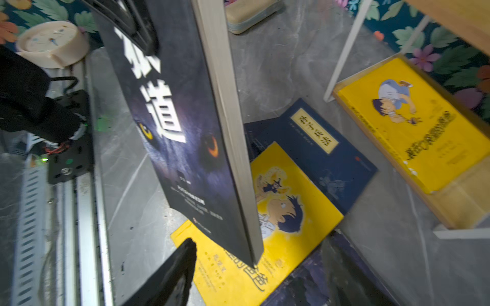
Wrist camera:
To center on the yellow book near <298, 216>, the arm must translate right.
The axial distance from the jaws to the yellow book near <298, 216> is 4.5 inches.
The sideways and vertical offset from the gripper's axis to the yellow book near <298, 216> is 2.5 inches to the right and 4.1 inches down.
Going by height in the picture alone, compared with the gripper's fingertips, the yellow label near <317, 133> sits higher.
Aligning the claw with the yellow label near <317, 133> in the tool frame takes 4.6 inches to the right and 1.3 inches down.
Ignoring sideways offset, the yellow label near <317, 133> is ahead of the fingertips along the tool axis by 9.1 inches.
